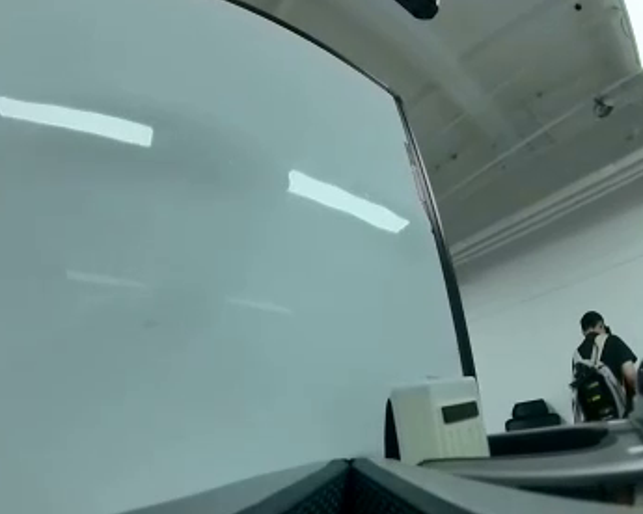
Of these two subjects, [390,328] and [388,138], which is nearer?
[390,328]

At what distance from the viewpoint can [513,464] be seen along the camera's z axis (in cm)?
7.6

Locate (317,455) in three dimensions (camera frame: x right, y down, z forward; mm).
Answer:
(-4, 127, 152)

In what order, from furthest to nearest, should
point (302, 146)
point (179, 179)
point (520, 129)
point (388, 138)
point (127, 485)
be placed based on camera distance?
1. point (520, 129)
2. point (388, 138)
3. point (302, 146)
4. point (179, 179)
5. point (127, 485)

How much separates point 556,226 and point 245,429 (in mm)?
3610

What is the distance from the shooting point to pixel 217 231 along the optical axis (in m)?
0.185

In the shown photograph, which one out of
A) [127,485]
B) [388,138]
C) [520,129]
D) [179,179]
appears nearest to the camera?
[127,485]

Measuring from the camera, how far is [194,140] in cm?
20.6

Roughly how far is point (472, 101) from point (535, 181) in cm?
108.7

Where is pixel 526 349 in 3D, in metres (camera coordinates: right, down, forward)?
(2.133, 0.887, 2.385)

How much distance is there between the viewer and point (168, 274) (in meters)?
0.156

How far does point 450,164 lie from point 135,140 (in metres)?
3.373

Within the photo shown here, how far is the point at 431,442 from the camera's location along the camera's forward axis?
0.109 meters

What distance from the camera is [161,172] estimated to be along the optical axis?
0.593 ft

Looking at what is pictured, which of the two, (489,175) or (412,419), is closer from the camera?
(412,419)

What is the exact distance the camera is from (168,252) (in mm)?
161

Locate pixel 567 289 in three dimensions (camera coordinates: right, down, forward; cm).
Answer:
(250.4, 23.2, 228.4)

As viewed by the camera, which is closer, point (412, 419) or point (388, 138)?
point (412, 419)

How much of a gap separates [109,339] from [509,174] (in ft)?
11.675

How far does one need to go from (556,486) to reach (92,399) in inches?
7.95

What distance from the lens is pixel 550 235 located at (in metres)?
2.596

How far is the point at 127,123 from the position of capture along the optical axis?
0.595 feet

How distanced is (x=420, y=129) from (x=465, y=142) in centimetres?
50.3
